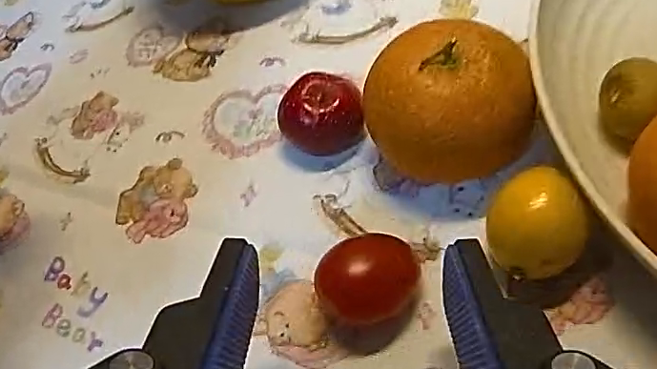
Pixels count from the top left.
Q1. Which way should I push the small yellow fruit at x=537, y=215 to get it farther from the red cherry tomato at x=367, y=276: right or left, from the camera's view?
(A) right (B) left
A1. A

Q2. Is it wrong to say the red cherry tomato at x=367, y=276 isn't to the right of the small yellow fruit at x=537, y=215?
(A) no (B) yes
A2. A

